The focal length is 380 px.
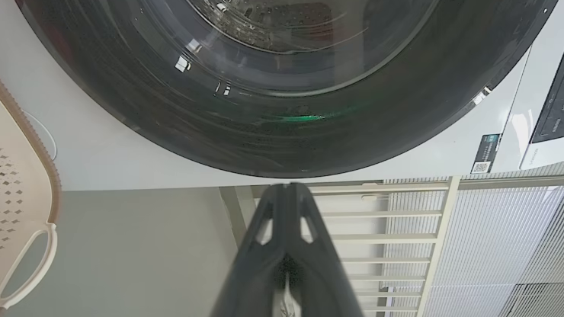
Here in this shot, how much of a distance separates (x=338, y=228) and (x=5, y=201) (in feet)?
4.427

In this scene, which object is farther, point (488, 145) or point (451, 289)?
point (451, 289)

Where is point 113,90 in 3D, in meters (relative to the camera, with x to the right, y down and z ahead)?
(-0.174, -0.071, 0.380)

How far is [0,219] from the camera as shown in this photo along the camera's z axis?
45.8cm

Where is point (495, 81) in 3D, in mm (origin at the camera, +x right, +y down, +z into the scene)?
(204, -73, 345)

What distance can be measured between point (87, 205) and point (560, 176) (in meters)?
1.766

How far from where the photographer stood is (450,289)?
2085mm

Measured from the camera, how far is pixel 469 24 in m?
0.327

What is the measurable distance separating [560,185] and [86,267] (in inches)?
70.46

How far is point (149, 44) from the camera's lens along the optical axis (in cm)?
37.8

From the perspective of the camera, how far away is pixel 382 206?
5.172 feet

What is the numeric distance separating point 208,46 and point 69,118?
0.664ft

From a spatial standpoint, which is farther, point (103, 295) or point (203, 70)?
point (103, 295)

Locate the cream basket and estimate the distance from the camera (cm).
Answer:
(4, 226), 45.5 cm

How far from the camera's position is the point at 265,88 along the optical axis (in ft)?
1.365

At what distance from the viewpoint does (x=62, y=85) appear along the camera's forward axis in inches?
16.84

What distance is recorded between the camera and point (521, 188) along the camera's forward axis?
1.603 metres

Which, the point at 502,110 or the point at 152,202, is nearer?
the point at 502,110
